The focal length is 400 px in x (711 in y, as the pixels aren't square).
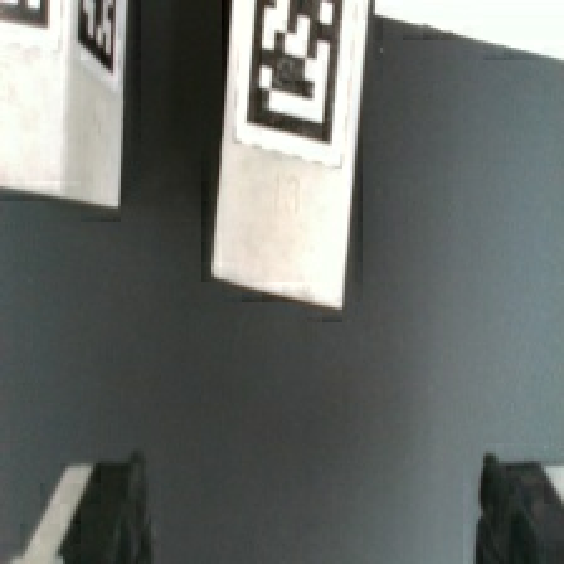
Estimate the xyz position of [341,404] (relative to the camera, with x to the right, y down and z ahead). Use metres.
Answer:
(0.017, 0.022, 0.121)

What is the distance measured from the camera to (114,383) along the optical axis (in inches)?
4.75

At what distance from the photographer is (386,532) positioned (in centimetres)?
12.2

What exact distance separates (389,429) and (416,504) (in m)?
0.016

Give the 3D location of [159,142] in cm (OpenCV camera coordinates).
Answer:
(-3.8, -2.3, 11.9)

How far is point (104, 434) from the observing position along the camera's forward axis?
0.397 ft

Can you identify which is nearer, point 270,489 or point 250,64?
point 250,64

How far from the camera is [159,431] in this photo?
0.121 m

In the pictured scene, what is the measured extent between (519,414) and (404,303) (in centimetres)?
4.0

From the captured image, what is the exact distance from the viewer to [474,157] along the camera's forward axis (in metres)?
0.119

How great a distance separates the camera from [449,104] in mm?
118

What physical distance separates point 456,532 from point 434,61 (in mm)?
80

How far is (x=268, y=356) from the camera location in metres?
0.120

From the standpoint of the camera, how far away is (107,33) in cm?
10.7

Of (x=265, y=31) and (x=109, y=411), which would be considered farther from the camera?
(x=109, y=411)

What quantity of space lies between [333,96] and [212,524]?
0.080m

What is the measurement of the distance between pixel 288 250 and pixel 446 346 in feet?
0.193

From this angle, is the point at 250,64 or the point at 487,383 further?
the point at 487,383

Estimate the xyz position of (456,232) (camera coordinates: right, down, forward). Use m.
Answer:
(0.051, -0.008, 0.119)

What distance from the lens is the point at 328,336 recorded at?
0.394ft

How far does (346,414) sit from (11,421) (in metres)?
0.102
